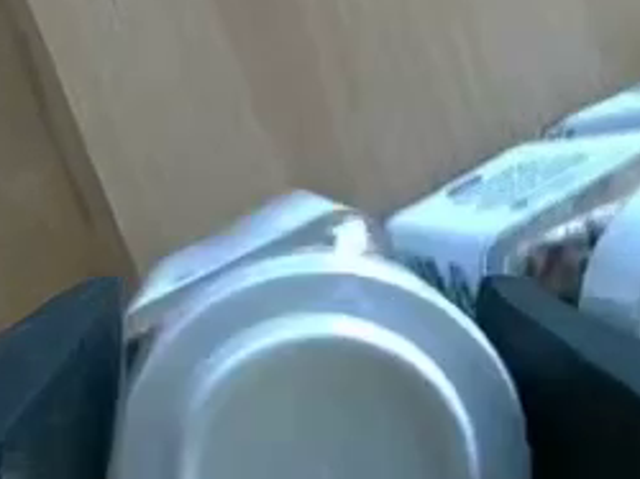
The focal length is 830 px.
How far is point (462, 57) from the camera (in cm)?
19.9
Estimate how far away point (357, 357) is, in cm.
8.2
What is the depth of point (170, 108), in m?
0.195
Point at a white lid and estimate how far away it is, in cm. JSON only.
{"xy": [321, 467], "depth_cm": 8.2}
